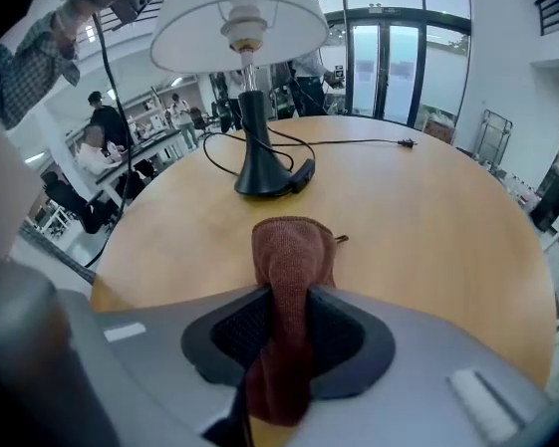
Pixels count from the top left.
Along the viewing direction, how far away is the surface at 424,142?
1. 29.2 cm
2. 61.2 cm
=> 1
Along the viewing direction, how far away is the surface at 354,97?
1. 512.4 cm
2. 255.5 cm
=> 2
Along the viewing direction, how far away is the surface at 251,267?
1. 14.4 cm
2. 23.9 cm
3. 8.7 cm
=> 1
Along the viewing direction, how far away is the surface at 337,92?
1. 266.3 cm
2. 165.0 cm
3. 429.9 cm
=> 1
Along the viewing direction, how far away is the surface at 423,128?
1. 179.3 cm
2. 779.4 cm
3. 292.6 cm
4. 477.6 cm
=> 1
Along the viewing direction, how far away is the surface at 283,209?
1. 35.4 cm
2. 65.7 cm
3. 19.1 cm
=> 3
